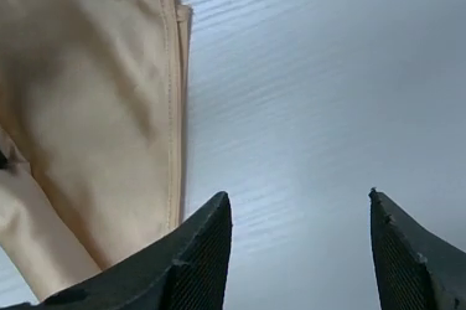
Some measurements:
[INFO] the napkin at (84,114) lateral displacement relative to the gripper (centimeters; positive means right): -12.4
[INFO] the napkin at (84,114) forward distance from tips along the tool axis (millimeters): 111
